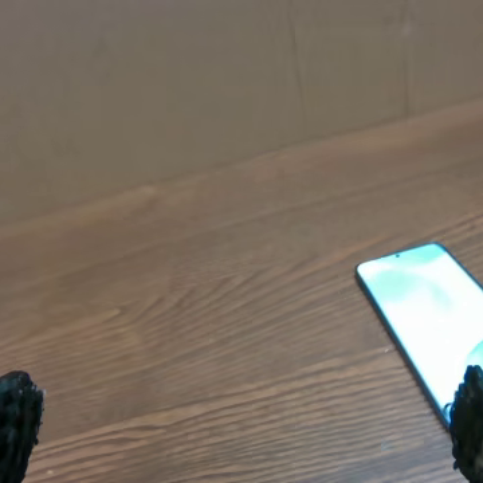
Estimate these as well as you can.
Question: Would lining up on the phone at (454, 329) mean heading right?
Answer: yes

Question: What's the approach distance from the fingertips to the phone at (454, 329)?
Answer: 16.3 cm

